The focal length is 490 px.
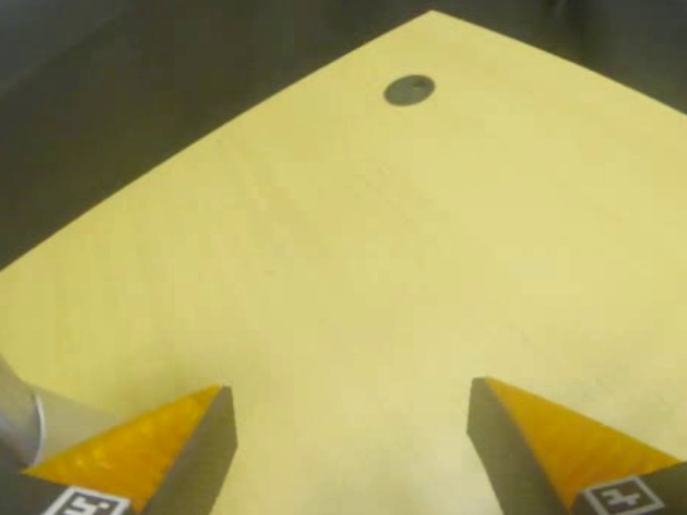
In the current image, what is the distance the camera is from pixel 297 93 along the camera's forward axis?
0.584m

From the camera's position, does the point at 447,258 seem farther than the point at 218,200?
No

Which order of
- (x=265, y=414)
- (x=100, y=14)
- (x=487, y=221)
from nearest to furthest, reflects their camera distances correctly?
(x=265, y=414), (x=487, y=221), (x=100, y=14)

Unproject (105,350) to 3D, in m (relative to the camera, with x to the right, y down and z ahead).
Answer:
(-0.210, 0.101, 0.385)

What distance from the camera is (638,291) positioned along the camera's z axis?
0.261 m

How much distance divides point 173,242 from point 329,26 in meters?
0.394

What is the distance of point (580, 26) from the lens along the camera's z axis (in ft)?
2.009

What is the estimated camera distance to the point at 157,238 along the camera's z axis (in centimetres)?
47.7

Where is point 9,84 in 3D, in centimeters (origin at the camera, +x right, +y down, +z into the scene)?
(-42.0, -22.5, 45.2)

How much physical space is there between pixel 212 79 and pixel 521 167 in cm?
42.2

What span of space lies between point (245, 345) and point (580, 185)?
0.933ft

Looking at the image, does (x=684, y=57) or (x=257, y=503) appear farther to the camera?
(x=684, y=57)

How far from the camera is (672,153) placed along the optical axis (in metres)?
0.310

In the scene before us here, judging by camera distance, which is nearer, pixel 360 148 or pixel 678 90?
pixel 360 148

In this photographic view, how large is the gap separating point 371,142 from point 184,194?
0.730 feet

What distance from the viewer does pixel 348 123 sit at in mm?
492

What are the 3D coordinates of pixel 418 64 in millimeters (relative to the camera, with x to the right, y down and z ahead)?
(93, -262, 530)

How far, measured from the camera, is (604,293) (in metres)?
0.270

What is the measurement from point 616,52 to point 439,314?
1.993 feet

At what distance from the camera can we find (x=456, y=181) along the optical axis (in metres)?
0.381

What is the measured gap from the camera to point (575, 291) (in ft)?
0.915

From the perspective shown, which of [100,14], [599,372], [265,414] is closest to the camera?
[599,372]

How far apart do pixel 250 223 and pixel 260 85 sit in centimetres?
28.5
